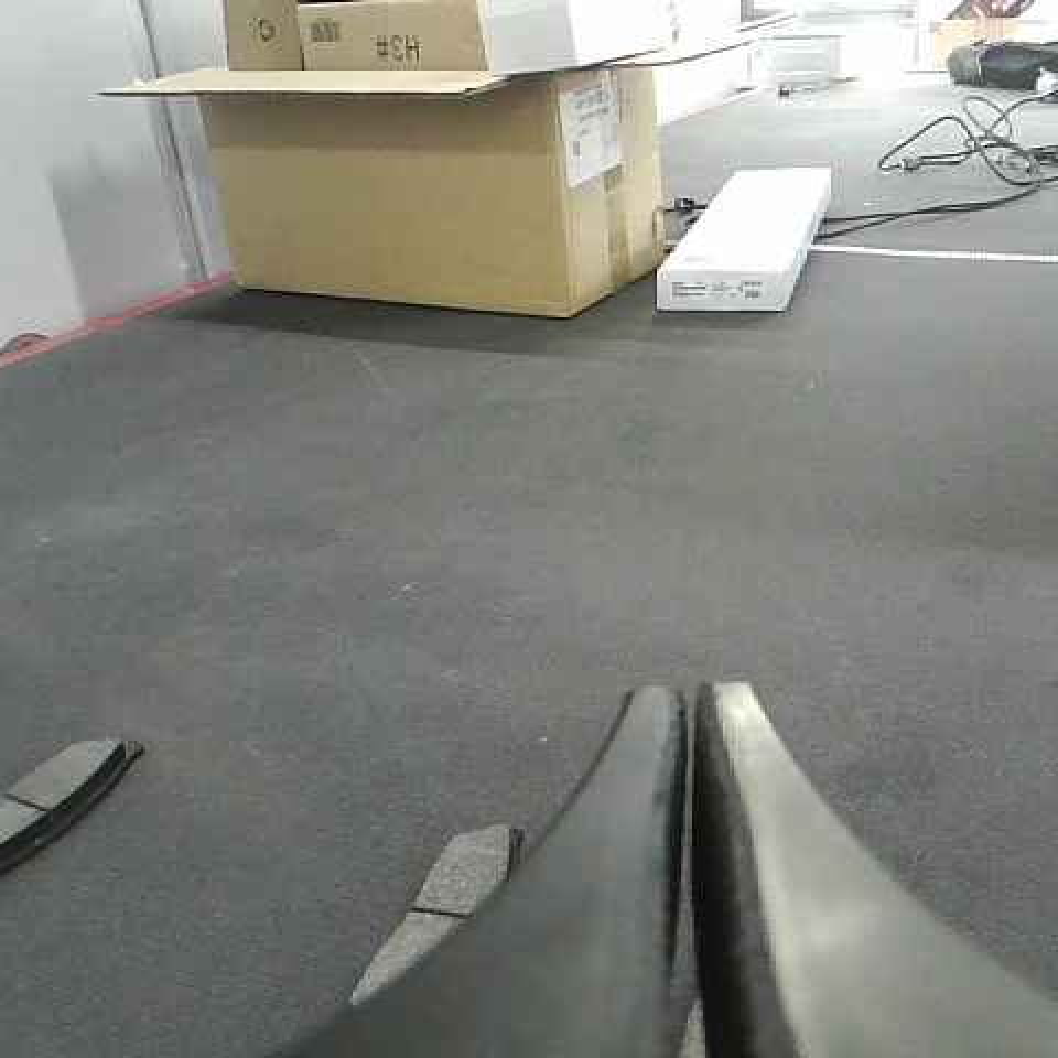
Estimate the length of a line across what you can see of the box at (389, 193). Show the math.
Real size: about 50.7 cm
Edges: (219, 194), (662, 192)
Apparent size = sqrt((662 - 219)^2 + (194 - 192)^2) = 443 px
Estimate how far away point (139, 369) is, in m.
1.073
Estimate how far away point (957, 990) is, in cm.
7.0
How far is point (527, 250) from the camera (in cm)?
113.6
